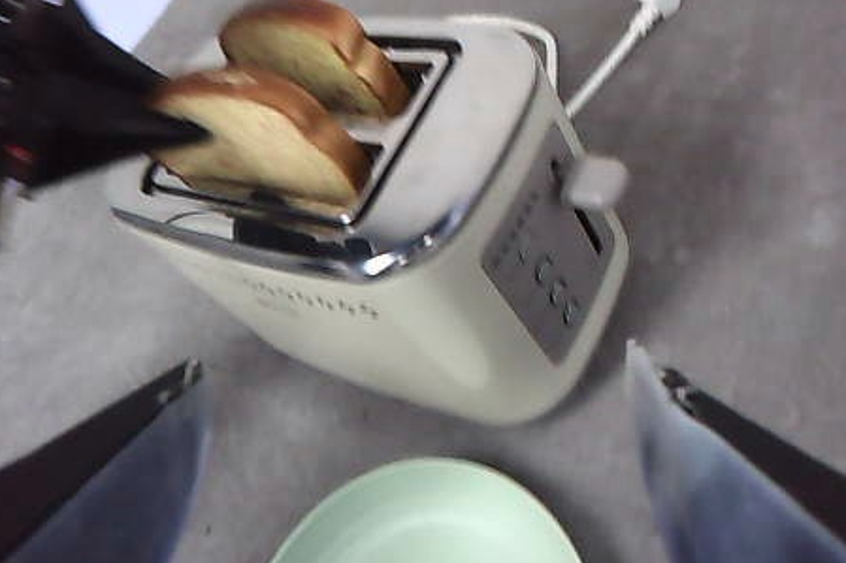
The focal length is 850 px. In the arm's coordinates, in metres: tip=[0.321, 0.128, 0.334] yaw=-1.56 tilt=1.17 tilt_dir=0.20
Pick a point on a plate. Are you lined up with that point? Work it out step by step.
Plate: at (374, 562)
Going straight down, the gripper lands: below the image
Gap right in the image ≈ -0.159 m
Gap up in the image ≈ 0.107 m
Image right, in the arm's axes = (cos(yaw), sin(yaw)) = (cos(-1.56), sin(-1.56)) = (0.011, -1.000)
Image up, in the arm's axes = (-sin(yaw), cos(yaw)) = (1.000, 0.011)
Move = gap right * image right + gap up * image up = -0.159 * (0.011, -1.000) + 0.107 * (1.000, 0.011) = (0.105, 0.160) m
New position = tip + move = (0.321, 0.128) + (0.105, 0.160) = (0.426, 0.288) m
Distance to move = sqrt(0.105^2 + 0.160^2) = 0.191 m
Lined up (within 0.02 m)? 0.191 >= 0.02, so no
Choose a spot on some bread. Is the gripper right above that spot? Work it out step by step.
Bread: at (268, 136)
Going straight down, the gripper lands: below the image
Gap right in the image ≈ -0.119 m
Gap up in the image ≈ 0.215 m
Image right, in the arm's axes = (cos(yaw), sin(yaw)) = (cos(-1.56), sin(-1.56)) = (0.011, -1.000)
Image up, in the arm's axes = (-sin(yaw), cos(yaw)) = (1.000, 0.011)
Move = gap right * image right + gap up * image up = -0.119 * (0.011, -1.000) + 0.215 * (1.000, 0.011) = (0.214, 0.121) m
New position = tip + move = (0.321, 0.128) + (0.214, 0.121) = (0.535, 0.249) m
Distance to move = sqrt(0.214^2 + 0.121^2) = 0.246 m
Lined up (within 0.02 m)? 0.246 >= 0.02, so no
